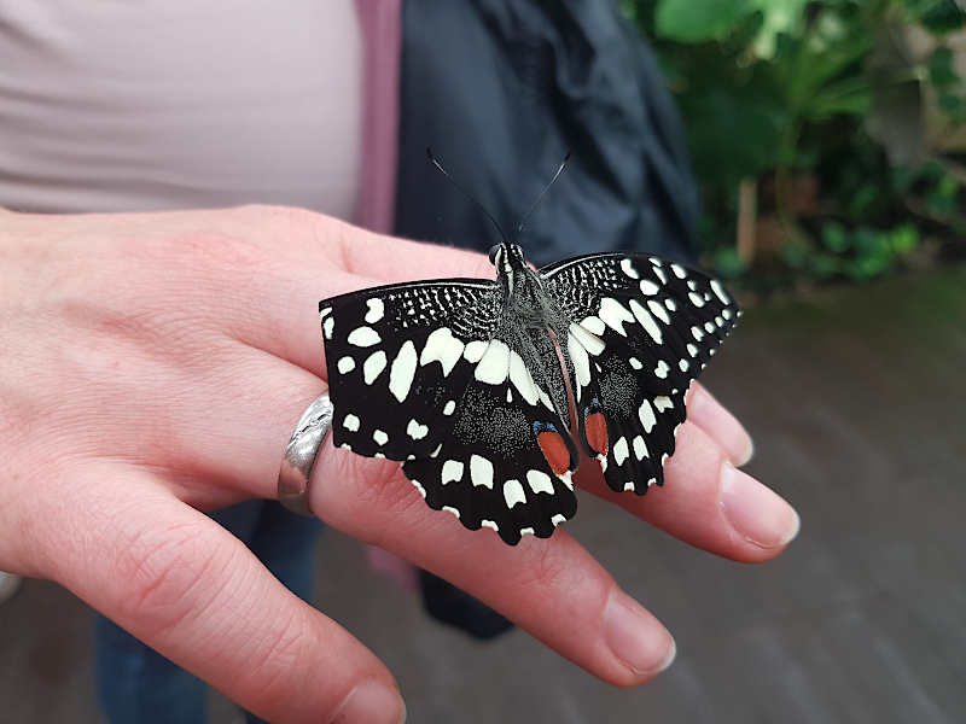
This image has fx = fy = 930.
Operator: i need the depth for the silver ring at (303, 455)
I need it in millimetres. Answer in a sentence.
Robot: In this image, the depth of the silver ring at (303, 455) is roughly 165 millimetres.
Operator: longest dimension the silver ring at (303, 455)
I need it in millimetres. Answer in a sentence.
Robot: The maximum extent of the silver ring at (303, 455) is roughly 22 millimetres.
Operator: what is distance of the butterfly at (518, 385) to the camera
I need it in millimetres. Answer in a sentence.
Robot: The butterfly at (518, 385) appears at a camera distance of 152 millimetres.
